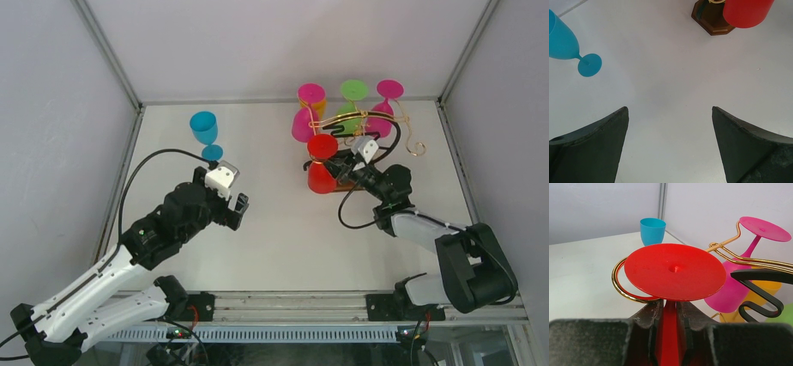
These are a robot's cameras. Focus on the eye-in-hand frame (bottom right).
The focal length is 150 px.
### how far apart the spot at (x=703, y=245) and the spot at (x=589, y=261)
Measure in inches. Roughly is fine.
19 in

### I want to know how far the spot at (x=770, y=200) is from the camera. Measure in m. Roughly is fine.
0.43 m

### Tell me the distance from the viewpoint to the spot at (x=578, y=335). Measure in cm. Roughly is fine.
3 cm

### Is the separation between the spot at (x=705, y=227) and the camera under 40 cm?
no

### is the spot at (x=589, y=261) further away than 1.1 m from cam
no

